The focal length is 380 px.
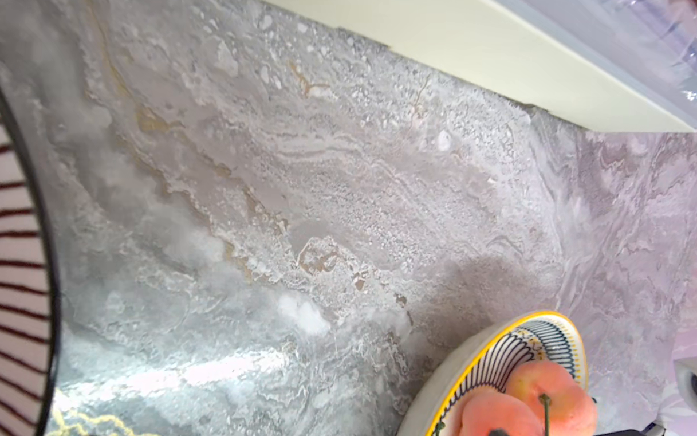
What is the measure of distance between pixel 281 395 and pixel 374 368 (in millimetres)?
58

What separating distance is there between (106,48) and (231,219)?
0.065 meters

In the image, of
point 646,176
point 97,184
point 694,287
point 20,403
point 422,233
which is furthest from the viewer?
point 694,287

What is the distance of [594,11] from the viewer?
163 mm

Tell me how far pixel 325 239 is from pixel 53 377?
11.3 centimetres

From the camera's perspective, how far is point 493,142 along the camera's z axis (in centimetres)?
24.7

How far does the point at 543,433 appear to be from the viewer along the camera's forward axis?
243 mm

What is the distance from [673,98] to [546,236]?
0.107 m

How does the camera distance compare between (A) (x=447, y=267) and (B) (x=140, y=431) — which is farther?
(A) (x=447, y=267)

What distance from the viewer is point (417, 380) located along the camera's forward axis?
23.4 cm

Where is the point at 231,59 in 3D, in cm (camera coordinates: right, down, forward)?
(-4.2, -5.2, 13.4)

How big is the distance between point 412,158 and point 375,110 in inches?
1.30

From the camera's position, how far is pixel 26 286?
0.242 ft

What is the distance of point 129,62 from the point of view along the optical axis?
4.43 inches

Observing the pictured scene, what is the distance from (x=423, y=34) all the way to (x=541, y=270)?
221mm

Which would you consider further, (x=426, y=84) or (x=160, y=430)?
(x=426, y=84)

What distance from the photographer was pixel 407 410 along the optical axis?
0.757 ft

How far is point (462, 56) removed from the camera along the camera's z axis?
0.180 metres

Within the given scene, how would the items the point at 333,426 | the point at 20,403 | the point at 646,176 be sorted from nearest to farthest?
the point at 20,403, the point at 333,426, the point at 646,176

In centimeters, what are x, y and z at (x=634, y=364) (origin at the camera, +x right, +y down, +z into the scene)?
(33.9, 16.6, 51.2)

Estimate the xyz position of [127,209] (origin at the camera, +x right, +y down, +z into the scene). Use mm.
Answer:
(-73, -3, 117)

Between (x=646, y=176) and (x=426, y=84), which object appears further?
(x=646, y=176)

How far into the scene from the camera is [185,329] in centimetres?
13.6
